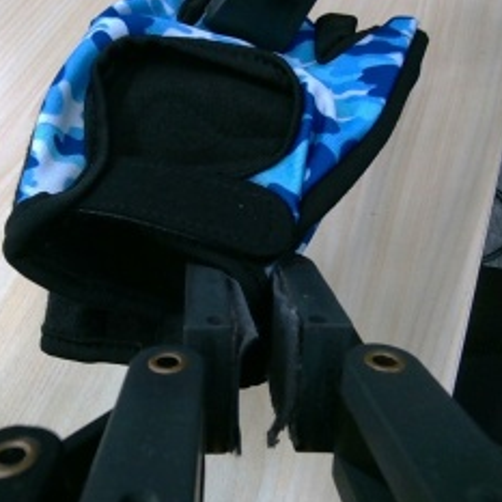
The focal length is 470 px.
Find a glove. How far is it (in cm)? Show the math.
Position in the image: (207, 138)
Edges: (59, 72), (306, 237)
Apparent size = √((306 - 59)² + (237 - 72)²) = 297 px
True size ≈ 6.1 cm
Distance from the camera = focal length · true size / apparent size = 470 · 6.1 / 297 = 9.7 cm
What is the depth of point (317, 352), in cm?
7.3
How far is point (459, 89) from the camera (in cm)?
22.6
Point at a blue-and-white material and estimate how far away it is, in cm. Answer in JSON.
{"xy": [347, 85], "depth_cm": 9.9}
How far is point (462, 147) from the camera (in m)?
0.208
